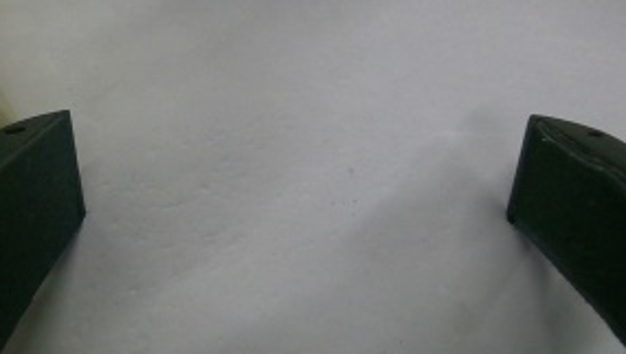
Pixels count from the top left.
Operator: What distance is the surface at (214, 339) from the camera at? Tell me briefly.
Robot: The depth is 8.9 cm.
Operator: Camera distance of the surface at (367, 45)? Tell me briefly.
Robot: Somewhere near 11.7 cm.
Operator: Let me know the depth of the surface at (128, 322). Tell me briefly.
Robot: It's roughly 8.8 cm from the lens.
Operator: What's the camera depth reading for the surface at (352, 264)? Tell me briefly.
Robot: Its depth is about 9.7 cm.
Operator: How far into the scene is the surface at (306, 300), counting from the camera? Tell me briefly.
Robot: Depth: 9.3 cm.
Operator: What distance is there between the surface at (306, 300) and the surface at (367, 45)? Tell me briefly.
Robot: It comes to 6.2 cm.
